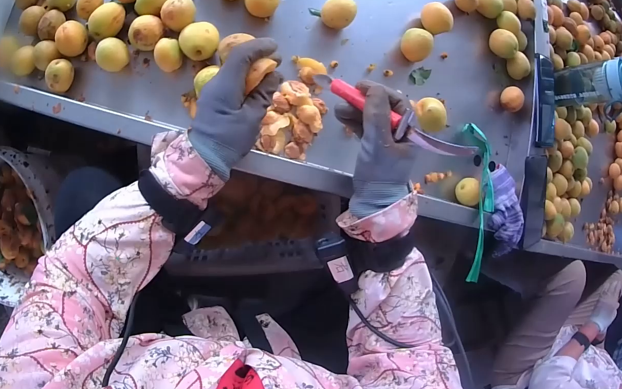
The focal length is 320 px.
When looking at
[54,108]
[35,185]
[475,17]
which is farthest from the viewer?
[475,17]

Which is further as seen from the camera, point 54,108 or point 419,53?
point 419,53

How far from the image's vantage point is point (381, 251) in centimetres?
31.2

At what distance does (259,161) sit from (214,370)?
0.229m

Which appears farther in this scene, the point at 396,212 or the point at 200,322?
the point at 200,322

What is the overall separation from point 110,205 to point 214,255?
13.98 inches

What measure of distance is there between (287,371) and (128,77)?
40.8 centimetres

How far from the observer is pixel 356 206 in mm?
318

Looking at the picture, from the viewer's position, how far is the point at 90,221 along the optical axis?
255 millimetres

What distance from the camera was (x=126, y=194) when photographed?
0.268 metres

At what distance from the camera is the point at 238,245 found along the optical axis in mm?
649

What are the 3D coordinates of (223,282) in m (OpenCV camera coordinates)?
(-0.240, 0.251, 0.846)

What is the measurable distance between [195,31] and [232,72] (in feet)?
0.418

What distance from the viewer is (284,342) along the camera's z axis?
1.411ft

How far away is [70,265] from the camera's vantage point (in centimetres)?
22.9

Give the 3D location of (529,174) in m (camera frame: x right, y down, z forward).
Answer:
(0.370, -0.022, 0.442)

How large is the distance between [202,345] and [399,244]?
8.97 inches

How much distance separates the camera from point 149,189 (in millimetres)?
274

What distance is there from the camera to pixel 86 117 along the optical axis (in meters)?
0.295

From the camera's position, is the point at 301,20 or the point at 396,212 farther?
the point at 301,20

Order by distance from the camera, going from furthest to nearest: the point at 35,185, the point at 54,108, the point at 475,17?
the point at 475,17 > the point at 35,185 > the point at 54,108

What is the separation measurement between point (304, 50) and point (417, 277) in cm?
32.0

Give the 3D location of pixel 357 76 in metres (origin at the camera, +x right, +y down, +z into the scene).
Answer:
(0.067, -0.164, 0.418)
